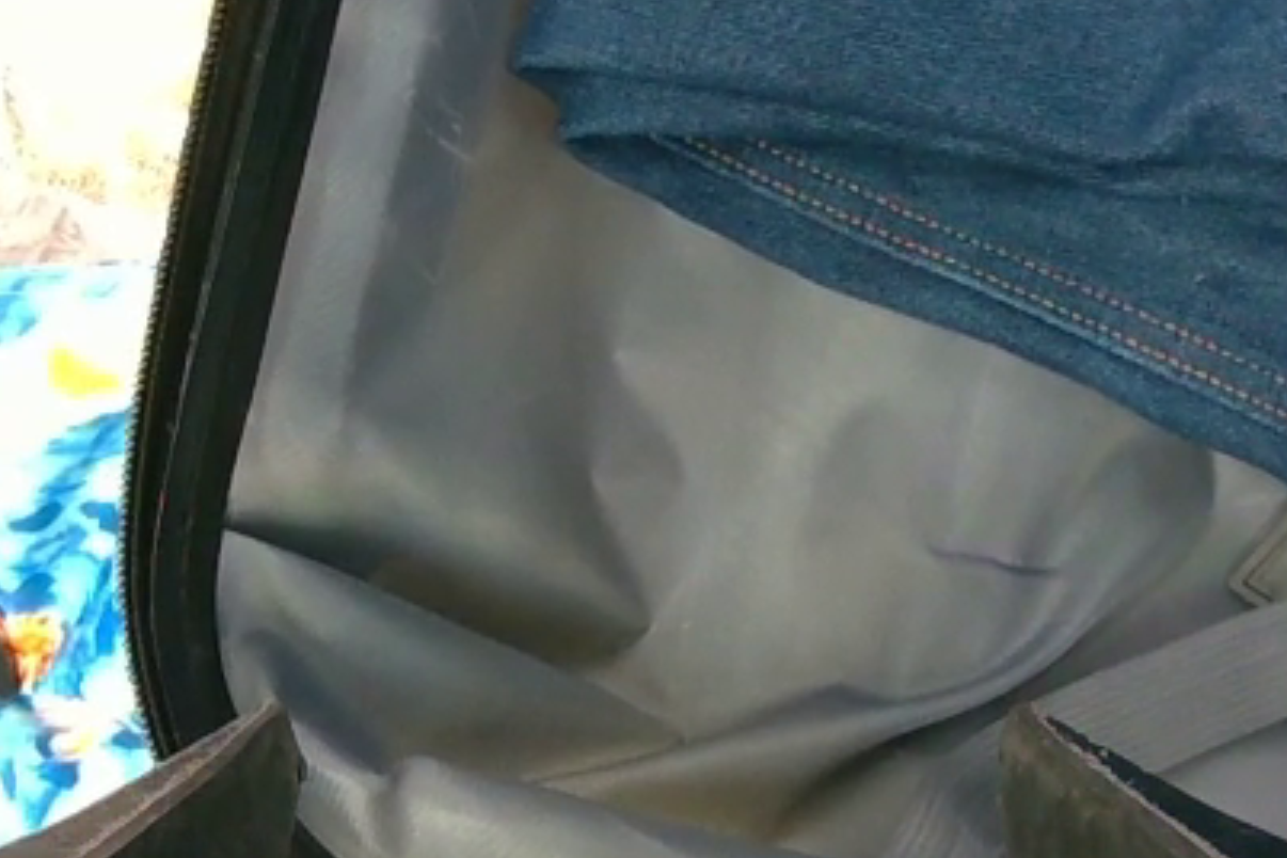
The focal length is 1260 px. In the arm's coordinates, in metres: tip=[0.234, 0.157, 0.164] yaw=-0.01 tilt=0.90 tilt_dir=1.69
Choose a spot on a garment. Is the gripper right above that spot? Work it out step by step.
Garment: at (1198, 104)
Where the gripper would land: (733, 680)
Error right in the image ≈ 0.083 m
Error up in the image ≈ 0.098 m
Image right, in the arm's axes = (cos(yaw), sin(yaw)) = (cos(-0.01), sin(-0.01)) = (1.000, -0.010)
Image up, in the arm's axes = (-sin(yaw), cos(yaw)) = (0.010, 1.000)
Move = error right * image right + error up * image up = 0.083 * (1.000, -0.010) + 0.098 * (0.010, 1.000) = (0.084, 0.097) m
New position = tip + move = (0.234, 0.157) + (0.084, 0.097) = (0.318, 0.254) m
Distance to move = sqrt(0.084^2 + 0.097^2) = 0.128 m
Lined up (within 0.02 m)? 0.128 >= 0.02, so no
